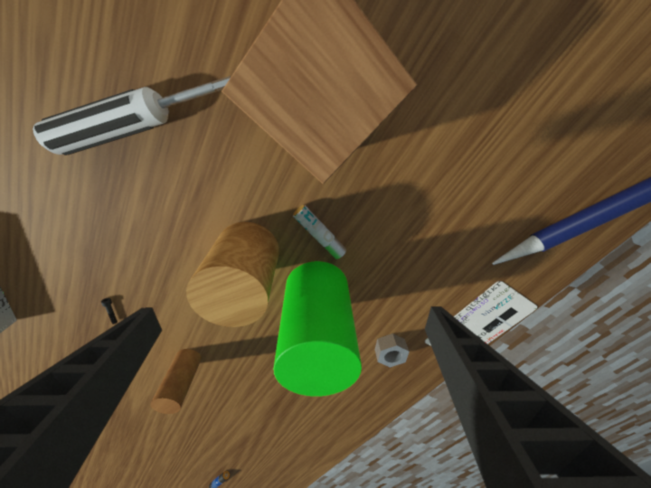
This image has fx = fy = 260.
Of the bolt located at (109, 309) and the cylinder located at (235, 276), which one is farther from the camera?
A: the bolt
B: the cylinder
A: the bolt
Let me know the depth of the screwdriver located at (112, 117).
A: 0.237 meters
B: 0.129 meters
B: 0.129 meters
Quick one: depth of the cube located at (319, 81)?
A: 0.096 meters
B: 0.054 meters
A: 0.096 meters
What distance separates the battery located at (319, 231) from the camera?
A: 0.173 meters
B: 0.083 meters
A: 0.173 meters
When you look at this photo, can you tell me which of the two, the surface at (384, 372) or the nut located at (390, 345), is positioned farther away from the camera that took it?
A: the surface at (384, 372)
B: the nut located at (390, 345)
A: the surface at (384, 372)
